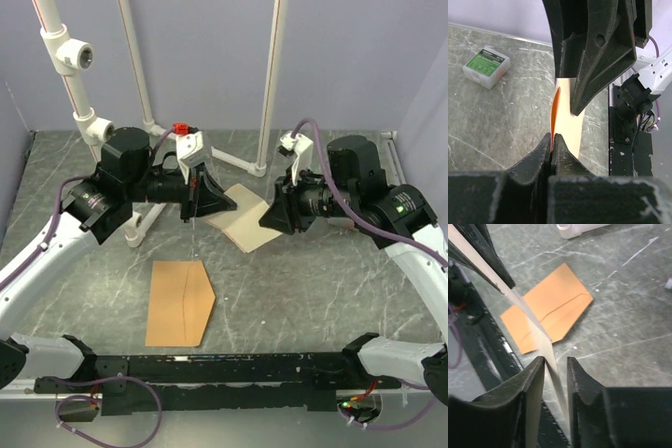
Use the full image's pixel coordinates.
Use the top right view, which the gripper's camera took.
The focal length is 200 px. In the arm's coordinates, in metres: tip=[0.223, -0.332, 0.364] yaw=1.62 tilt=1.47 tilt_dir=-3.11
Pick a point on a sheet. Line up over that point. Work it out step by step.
Sheet: at (570, 116)
Going straight down, the gripper lands at: (536, 208)
Error right in the image ≈ 0.017 m
Error up in the image ≈ 0.034 m
Image right, in the arm's axes = (cos(yaw), sin(yaw)) = (cos(1.62), sin(1.62)) = (-0.049, 0.999)
Image up, in the arm's axes = (-sin(yaw), cos(yaw)) = (-0.999, -0.049)
Move = error right × image right + error up × image up = 0.017 × (-0.049, 0.999) + 0.034 × (-0.999, -0.049) = (-0.035, 0.015) m
Goal = tip + move = (0.223, -0.332) + (-0.035, 0.015) = (0.188, -0.317) m
Distance to move = √((-0.035)² + 0.015²) = 0.038 m
Lined up to begin with (within 0.02 m)? 0.038 ≥ 0.02, so no
